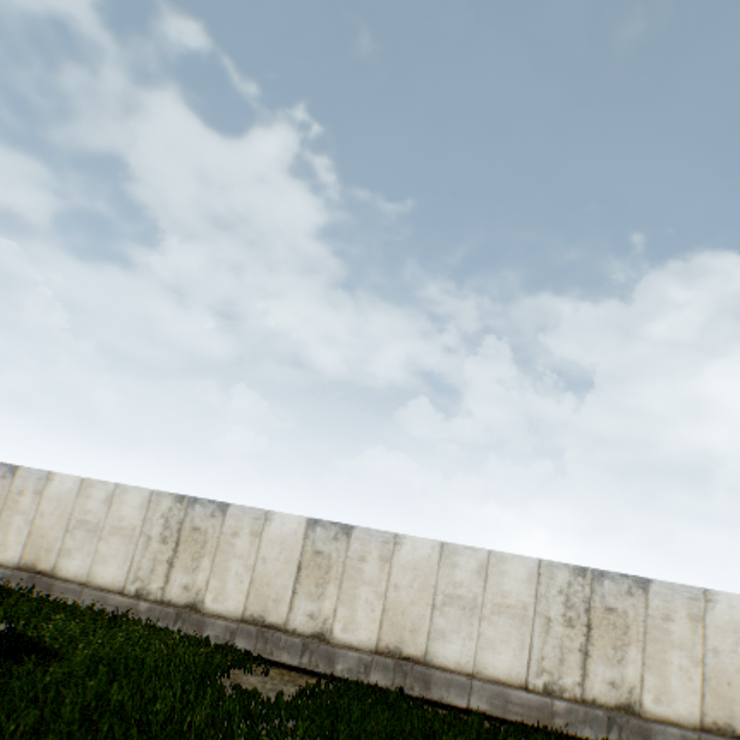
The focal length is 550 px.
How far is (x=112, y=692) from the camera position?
8575mm

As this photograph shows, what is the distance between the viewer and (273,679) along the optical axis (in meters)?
12.4

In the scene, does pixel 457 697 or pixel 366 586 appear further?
pixel 366 586

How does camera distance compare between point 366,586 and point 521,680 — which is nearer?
point 521,680

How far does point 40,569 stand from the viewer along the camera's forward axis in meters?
16.1

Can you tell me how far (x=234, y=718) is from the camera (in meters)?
8.81

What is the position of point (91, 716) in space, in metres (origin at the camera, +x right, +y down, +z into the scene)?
(-3.93, 5.00, 7.66)

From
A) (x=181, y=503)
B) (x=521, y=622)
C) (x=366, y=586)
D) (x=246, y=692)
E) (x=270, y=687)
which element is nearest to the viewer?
(x=246, y=692)

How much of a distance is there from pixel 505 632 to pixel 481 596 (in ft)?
3.18

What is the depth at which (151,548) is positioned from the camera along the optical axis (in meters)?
15.5

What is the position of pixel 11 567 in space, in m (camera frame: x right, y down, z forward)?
(-10.52, 6.00, 16.39)

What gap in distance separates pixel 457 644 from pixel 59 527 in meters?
12.0

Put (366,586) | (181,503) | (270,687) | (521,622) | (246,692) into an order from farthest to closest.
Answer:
(181,503) > (366,586) > (521,622) > (270,687) > (246,692)

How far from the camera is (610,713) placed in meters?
11.3

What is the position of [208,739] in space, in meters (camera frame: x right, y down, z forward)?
(-2.13, 4.98, 7.07)

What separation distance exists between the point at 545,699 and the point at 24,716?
1008 cm

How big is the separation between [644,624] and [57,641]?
12.6m

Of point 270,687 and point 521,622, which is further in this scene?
point 521,622

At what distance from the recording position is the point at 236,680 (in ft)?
38.6

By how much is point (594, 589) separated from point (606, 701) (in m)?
2.37

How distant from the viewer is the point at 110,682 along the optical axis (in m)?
9.61

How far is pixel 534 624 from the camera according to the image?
12.4 meters

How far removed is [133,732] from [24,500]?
40.5 ft
